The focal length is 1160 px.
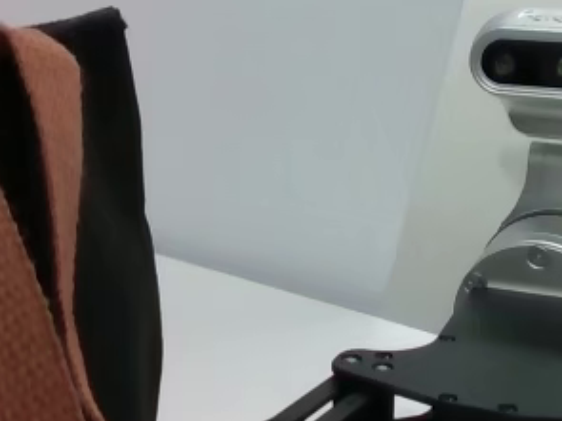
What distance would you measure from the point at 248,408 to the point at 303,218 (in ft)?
0.898

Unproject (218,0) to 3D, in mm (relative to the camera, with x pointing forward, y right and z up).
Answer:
(868, -47, 157)

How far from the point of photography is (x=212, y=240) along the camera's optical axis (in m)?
0.913

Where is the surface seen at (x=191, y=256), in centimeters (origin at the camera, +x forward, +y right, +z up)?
(91.7, -7.0, -3.6)

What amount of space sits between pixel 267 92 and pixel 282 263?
0.137 m

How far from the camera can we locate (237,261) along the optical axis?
3.006ft

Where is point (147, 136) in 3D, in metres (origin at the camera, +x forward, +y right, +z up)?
(0.895, -0.103, 0.057)

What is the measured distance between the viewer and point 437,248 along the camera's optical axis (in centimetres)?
202.5

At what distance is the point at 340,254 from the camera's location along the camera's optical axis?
911mm

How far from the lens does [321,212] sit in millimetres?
904

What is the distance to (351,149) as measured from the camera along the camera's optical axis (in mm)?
890

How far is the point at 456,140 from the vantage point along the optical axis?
1.968 m

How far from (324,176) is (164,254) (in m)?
0.141

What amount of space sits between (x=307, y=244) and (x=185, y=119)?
13.7 centimetres

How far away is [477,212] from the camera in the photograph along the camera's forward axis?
1997 mm

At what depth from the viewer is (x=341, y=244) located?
909 millimetres

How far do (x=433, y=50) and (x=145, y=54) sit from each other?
218 mm
